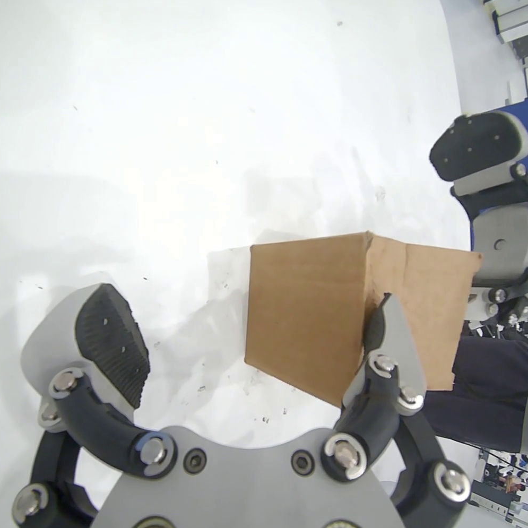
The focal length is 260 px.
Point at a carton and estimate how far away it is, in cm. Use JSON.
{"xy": [304, 316], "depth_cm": 13.3}
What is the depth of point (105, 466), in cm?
12.2
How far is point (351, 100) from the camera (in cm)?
23.5
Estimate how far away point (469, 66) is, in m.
2.952
